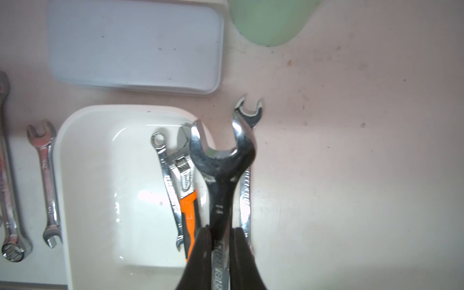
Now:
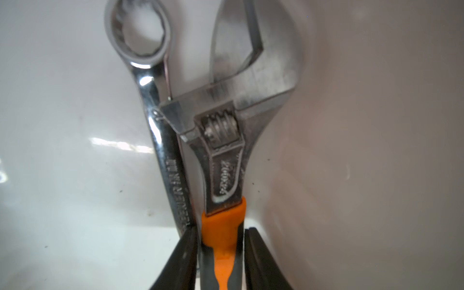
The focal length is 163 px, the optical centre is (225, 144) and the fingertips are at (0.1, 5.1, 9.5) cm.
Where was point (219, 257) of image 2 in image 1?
[188, 218]
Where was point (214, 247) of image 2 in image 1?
[185, 212]
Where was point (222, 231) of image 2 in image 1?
[187, 204]
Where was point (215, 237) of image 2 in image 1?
[185, 208]
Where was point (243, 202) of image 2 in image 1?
[195, 192]
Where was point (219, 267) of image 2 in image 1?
[188, 224]
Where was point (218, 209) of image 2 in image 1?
[185, 195]
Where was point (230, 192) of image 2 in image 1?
[189, 188]
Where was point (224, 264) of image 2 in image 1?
[190, 222]
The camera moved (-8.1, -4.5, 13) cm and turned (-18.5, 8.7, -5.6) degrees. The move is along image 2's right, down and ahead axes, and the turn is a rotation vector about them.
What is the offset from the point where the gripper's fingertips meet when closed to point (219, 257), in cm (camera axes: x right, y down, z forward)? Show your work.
In image 1: (188, 218)
Lens distortion: small
With the camera's turn undone = (188, 218) rotated by (18.5, -8.7, 5.6) degrees = (161, 158)
Parallax in y = 158 - 257 = -99 px
Pixels from centre = 158 - 144 = 14 px
Depth = (focal length * move down - pixels from centre * move ahead) / parallax = (163 * (-4.5) - 14 * 13) / (-99) = (-733.5 - 182) / (-99) = -915.5 / (-99) = 9.2 cm
Right of the camera ≈ -0.4 cm
Down from the camera ≈ 6.0 cm
From the fingertips = (right, down, depth) - fingertips = (-0.4, 6.0, 9.2) - (0.1, 5.1, 9.5) = (-0.5, 0.9, -0.3) cm
Between the fingers? yes
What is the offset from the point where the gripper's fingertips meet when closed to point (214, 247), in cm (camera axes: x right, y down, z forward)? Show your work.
In image 1: (185, 212)
Lens distortion: small
With the camera's turn undone = (185, 212) rotated by (18.5, -8.7, 5.6) degrees = (158, 152)
Parallax in y = 152 - 247 = -95 px
Pixels from centre = 152 - 144 = 8 px
Depth = (focal length * move down - pixels from centre * move ahead) / parallax = (163 * (-4.5) - 8 * 13) / (-95) = (-733.5 - 104) / (-95) = -837.5 / (-95) = 8.8 cm
Right of the camera ≈ -0.6 cm
Down from the camera ≈ 5.2 cm
From the fingertips = (right, down, depth) - fingertips = (-0.6, 5.2, 8.8) - (0.1, 5.1, 9.5) = (-0.7, 0.1, -0.7) cm
Between the fingers? yes
